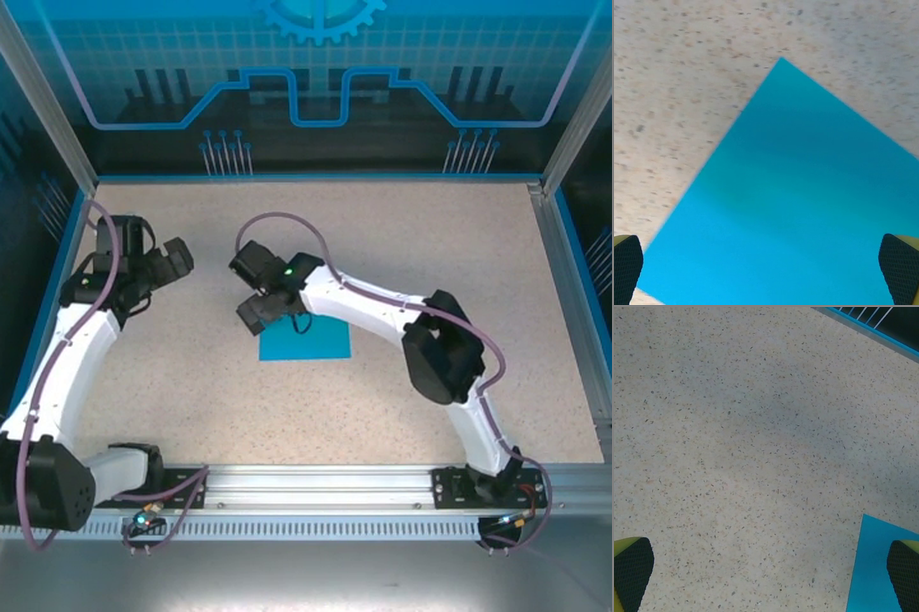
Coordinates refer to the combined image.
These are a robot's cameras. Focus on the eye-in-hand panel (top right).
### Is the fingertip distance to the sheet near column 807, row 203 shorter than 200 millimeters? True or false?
True

